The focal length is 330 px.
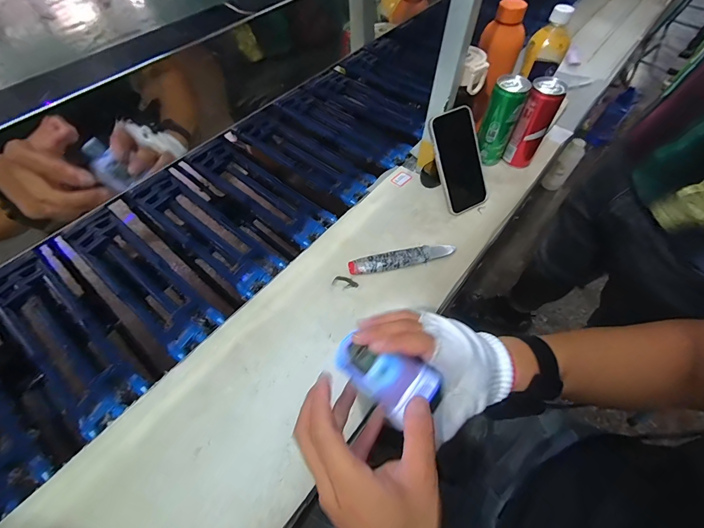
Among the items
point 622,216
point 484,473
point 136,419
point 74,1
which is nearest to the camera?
point 136,419

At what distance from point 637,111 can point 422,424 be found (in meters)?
2.428

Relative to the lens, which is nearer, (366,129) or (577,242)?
(577,242)

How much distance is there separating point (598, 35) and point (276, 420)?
1319 mm

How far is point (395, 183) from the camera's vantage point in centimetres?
62.1

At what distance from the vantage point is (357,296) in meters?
0.497

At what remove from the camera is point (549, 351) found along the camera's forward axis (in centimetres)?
37.1

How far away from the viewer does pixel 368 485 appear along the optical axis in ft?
0.779

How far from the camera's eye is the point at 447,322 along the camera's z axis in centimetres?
34.8

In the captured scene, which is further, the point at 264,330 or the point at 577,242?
the point at 577,242

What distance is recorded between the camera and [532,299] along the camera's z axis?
3.159ft

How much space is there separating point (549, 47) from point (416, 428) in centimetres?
63.1

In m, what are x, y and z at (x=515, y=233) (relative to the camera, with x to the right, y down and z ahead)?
(0.689, -0.130, 1.412)

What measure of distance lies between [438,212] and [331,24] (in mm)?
566

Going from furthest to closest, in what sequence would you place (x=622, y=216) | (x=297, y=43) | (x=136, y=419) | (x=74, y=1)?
(x=297, y=43), (x=74, y=1), (x=622, y=216), (x=136, y=419)

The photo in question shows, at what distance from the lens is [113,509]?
348mm

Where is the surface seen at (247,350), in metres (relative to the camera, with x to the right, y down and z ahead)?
(-0.139, 0.116, 0.445)

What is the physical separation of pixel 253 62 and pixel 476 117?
1.861ft

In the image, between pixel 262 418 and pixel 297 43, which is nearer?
pixel 262 418

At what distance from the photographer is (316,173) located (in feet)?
2.392

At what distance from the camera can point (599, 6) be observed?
1.069 meters

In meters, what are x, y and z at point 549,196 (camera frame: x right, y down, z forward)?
(0.905, -0.308, 1.531)

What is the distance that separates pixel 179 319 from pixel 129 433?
19.5cm
